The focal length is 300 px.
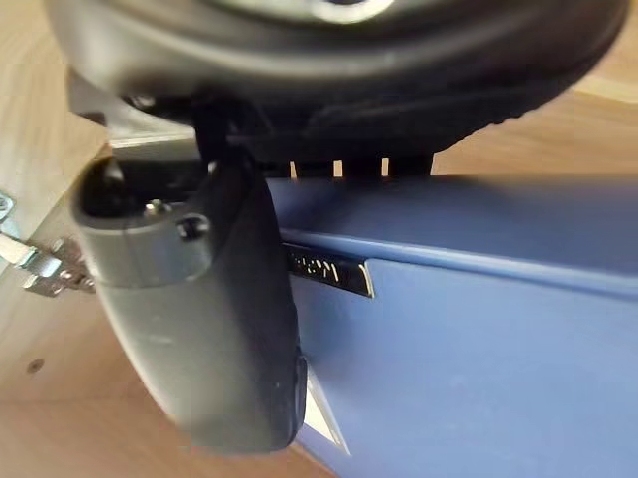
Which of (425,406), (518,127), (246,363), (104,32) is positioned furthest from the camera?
(518,127)

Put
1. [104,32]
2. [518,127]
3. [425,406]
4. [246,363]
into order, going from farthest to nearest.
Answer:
[518,127] > [425,406] > [246,363] > [104,32]

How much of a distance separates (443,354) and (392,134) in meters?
0.05

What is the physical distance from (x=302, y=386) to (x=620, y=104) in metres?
0.27

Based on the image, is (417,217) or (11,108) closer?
(417,217)

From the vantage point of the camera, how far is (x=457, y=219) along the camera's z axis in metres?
0.06

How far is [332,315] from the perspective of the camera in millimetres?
84

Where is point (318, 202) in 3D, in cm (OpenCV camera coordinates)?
(-0.2, -1.1, 8.4)

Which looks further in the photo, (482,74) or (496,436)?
(496,436)

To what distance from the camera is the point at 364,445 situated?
0.381 ft

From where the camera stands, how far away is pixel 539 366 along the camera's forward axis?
5.5 centimetres

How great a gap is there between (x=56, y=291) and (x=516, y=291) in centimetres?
29.2

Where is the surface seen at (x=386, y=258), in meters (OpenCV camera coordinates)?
(0.013, 0.003, 0.065)

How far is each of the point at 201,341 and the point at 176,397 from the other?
18 millimetres

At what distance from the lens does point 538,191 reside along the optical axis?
0.06m

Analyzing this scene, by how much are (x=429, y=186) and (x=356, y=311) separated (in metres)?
0.04

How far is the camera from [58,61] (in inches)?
6.89

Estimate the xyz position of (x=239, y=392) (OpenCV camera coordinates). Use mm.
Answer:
(-18, 32, 63)

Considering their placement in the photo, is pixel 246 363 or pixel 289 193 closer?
pixel 246 363

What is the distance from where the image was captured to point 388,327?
2.92 inches

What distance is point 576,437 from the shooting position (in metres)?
0.06

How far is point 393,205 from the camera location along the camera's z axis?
73mm
